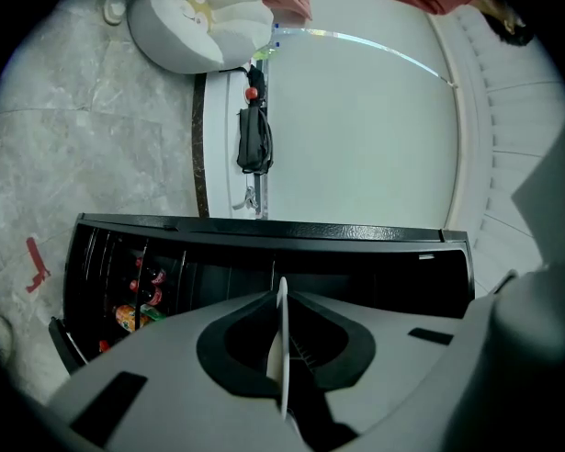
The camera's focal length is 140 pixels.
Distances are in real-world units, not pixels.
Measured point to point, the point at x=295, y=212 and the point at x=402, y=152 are 1.018 m apart.
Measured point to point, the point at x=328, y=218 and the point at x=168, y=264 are 1.039 m apart.
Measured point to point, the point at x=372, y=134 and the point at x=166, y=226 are 1.248 m apart.
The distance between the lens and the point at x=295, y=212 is 1.086 m.
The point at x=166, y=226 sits 0.154 m from the camera.
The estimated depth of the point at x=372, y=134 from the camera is 0.810 m.
